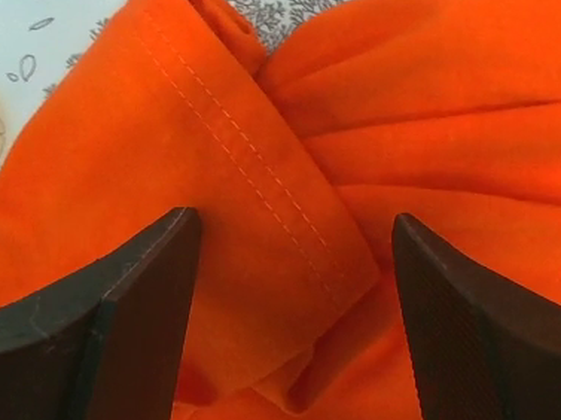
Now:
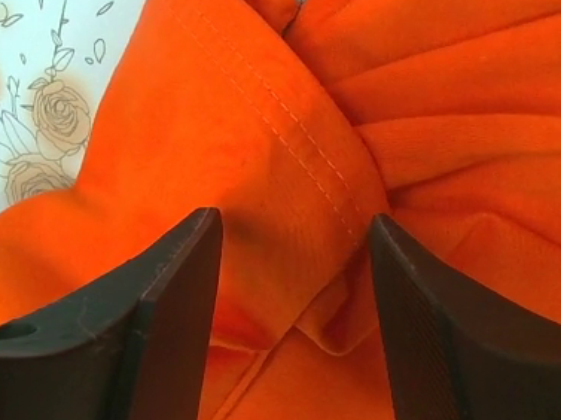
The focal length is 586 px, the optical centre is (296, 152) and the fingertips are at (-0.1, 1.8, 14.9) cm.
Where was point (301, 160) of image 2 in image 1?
[274, 210]
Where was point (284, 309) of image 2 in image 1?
[241, 366]
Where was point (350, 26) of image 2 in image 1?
[324, 86]
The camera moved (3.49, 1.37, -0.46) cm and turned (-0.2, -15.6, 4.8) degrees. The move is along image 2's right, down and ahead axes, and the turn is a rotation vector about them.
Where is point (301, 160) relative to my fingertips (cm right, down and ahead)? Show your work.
Same point in image 1: (274, 210)
Lens distortion: small
With the camera's turn undone = (274, 210) rotated by (0.2, 15.6, -4.8) degrees = (441, 204)
Shift in x = 441 − 301 = 140 px
Pixels from centre = 441 − 296 = 145 px
Depth = (focal length × move right − pixels from centre × move ahead) / shift = (586 × 3.49 − 145 × (-0.46)) / 140 = (2045.14 − (-66.7)) / 140 = 2111.84 / 140 = 15.1 cm
Right of the camera = (x − centre x) × depth / focal length = (301 − 296) × 15.1 / 586 = 0.1 cm
Down from the camera = (y − centre y) × depth / focal length = (160 − 152) × 15.1 / 586 = 0.2 cm
Offset = (right, down, depth) − fingertips = (0.1, 0.2, 15.1) − (-0.1, 1.8, 14.9) = (0.2, -1.6, 0.2) cm
Between the fingers? maybe
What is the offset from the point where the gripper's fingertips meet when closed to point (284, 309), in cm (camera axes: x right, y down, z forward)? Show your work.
Same point in image 1: (241, 366)
Lens distortion: small
With the camera's turn undone = (241, 366) rotated by (0.2, 15.6, -4.8) degrees = (420, 364)
Shift in x = 420 − 284 = 136 px
Pixels from centre = 420 − 296 = 124 px
Depth = (focal length × move right − pixels from centre × move ahead) / shift = (586 × 3.49 − 124 × (-0.46)) / 136 = (2045.14 − (-57.04)) / 136 = 2102.18 / 136 = 15.5 cm
Right of the camera = (x − centre x) × depth / focal length = (284 − 296) × 15.5 / 586 = -0.3 cm
Down from the camera = (y − centre y) × depth / focal length = (309 − 152) × 15.5 / 586 = 4.2 cm
Offset = (right, down, depth) − fingertips = (-0.3, 4.2, 15.5) − (-0.1, 1.8, 14.9) = (-0.2, 2.4, 0.6) cm
Between the fingers? no
